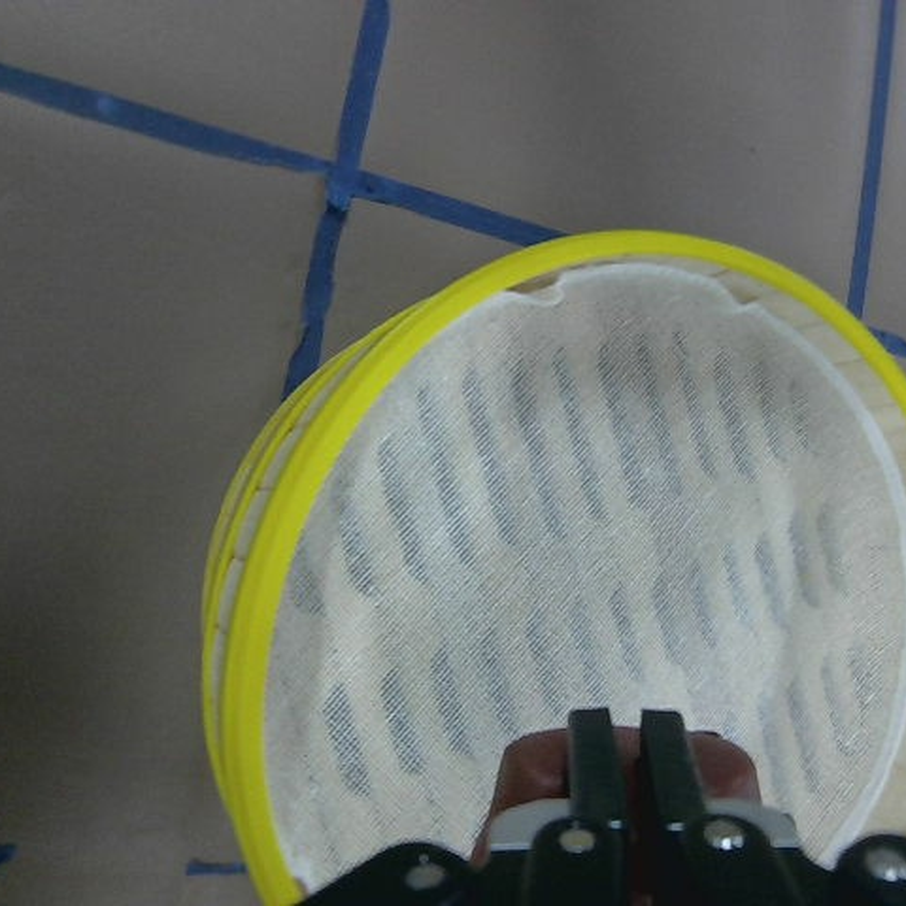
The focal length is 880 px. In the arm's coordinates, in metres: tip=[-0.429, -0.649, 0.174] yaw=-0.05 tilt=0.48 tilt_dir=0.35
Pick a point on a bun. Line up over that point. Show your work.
Bun: pixel (536, 771)
Spot straight below the gripper: (460, 685)
Error right in the picture: about -0.016 m, ignoring height (the point only appears right of the landing spot because of the viewpoint)
Error up in the picture: about 0.001 m
Picture right, in the arm's axes = (cos(yaw), sin(yaw)) = (cos(-0.05), sin(-0.05)) = (0.999, -0.050)
Picture up, in the arm's axes = (-sin(yaw), cos(yaw)) = (0.050, 0.999)
Move = error right * picture right + error up * picture up = -0.016 * (0.999, -0.050) + 0.001 * (0.050, 0.999) = (-0.016, 0.002) m
Target = tip + move = (-0.429, -0.649) + (-0.016, 0.002) = (-0.445, -0.647) m
Length of the move = sqrt((-0.016)^2 + 0.002^2) = 0.016 m
Lined up before the move (within 0.02 m)? 0.016 < 0.02, so yes
